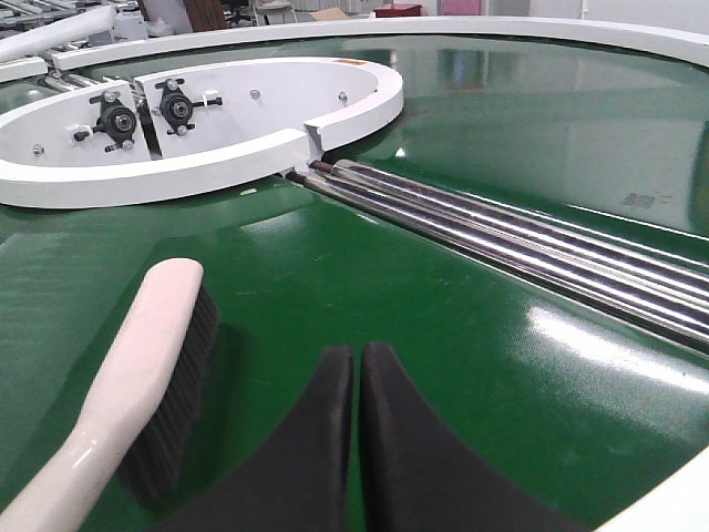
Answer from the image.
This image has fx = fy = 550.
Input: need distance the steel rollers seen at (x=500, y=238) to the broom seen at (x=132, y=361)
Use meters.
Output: approximately 0.315 meters
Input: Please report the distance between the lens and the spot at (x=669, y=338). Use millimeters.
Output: approximately 344 millimeters
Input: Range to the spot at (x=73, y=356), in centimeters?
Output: approximately 37.7 centimeters
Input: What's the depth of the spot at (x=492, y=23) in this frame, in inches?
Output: approximately 53.4 inches
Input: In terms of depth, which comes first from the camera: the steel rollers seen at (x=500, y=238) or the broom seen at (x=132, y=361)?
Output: the broom
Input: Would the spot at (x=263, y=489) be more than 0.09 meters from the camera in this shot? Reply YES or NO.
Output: NO
